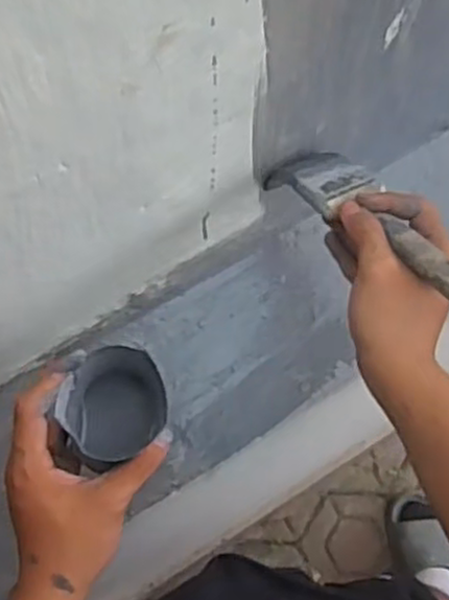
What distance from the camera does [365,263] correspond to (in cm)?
50.2

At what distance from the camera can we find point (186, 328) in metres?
0.720

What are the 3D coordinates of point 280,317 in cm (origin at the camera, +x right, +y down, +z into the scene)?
(5.3, 1.6, 73.3)

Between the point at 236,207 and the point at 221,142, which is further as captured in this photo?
the point at 236,207

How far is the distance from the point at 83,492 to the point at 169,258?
232 mm

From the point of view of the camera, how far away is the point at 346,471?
1462 millimetres

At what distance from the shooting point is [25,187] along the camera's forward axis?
1.509 ft

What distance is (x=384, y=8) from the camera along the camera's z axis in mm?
507

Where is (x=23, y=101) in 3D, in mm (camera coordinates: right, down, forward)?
(-98, -96, 397)

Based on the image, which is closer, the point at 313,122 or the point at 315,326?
the point at 313,122

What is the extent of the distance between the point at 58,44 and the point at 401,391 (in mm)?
284

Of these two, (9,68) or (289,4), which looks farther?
(289,4)

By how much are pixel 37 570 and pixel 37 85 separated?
286 mm

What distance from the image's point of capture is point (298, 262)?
0.735 metres

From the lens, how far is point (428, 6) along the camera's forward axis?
536mm

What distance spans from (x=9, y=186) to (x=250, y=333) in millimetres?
325

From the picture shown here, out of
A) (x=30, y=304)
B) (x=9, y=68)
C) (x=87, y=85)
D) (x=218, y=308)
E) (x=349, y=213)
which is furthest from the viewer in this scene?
(x=218, y=308)

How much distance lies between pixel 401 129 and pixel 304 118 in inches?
6.26

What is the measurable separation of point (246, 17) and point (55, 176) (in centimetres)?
14.0

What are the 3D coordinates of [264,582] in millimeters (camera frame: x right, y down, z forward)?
(33, 232, 626)

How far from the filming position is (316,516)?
144.7cm

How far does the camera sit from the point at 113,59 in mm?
407

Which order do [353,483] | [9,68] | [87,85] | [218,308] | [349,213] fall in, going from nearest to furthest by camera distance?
[9,68] < [87,85] < [349,213] < [218,308] < [353,483]
